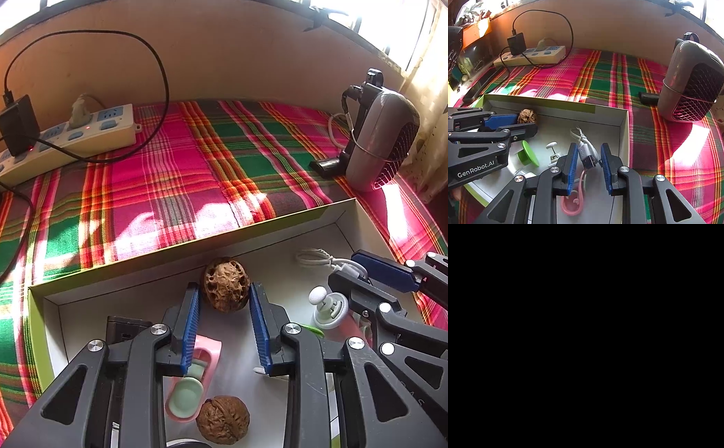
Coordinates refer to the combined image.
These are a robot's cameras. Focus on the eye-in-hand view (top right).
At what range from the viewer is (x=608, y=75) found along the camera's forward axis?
243 mm

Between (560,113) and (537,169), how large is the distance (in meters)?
0.076

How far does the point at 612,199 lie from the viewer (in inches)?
3.83

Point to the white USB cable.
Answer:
(587, 151)

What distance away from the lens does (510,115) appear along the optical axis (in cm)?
13.7

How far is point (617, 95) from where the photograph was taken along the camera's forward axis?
0.202 meters

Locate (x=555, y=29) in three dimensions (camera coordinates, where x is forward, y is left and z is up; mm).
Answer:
(315, 99, 272)

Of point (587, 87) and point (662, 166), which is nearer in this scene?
point (662, 166)

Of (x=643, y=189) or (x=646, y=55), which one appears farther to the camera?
(x=646, y=55)

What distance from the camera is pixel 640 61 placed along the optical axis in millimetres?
303

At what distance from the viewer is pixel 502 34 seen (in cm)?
33.1

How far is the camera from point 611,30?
0.287 meters

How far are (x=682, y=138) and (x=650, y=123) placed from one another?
67 mm

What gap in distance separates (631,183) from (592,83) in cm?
19.3

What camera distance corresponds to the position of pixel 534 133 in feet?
0.454

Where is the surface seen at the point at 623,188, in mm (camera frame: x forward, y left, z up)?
(61, -24, -48)

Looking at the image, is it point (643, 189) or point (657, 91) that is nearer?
point (643, 189)

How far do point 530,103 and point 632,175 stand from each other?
146 millimetres
